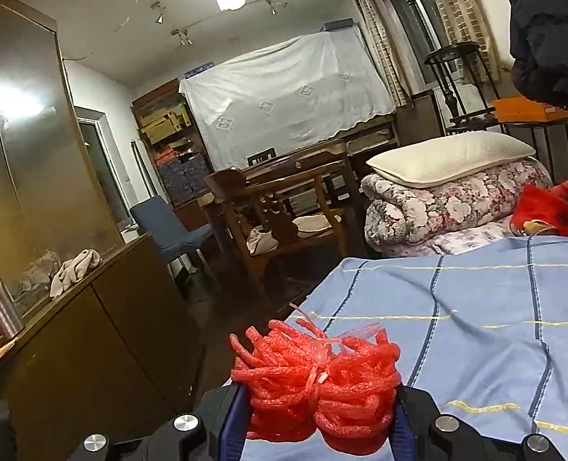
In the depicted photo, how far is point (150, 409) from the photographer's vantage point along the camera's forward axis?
818 millimetres

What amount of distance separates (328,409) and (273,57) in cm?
348.8

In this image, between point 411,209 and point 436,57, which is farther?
point 436,57

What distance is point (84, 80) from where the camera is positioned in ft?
7.300

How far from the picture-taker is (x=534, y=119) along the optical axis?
3.353ft

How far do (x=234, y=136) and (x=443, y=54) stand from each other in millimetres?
2159

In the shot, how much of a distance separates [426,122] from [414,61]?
0.629m

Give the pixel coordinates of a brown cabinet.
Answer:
(110,324)

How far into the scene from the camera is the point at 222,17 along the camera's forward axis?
260.3 cm

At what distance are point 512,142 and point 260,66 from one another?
8.662 feet

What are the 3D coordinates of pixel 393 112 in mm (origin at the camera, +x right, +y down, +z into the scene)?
(1108, -1293, 3070)

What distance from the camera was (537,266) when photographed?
0.373 m

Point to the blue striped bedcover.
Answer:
(497, 324)

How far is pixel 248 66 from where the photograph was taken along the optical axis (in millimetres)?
3013

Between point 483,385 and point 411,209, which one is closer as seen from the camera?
point 483,385

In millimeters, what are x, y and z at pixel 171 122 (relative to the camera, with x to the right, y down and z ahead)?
(-1230, -1211, 3200)

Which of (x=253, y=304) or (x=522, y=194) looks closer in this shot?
(x=522, y=194)

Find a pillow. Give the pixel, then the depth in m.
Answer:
[451, 159], 1.083 m

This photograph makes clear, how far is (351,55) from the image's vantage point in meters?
3.016

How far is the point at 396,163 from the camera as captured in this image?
1.211m
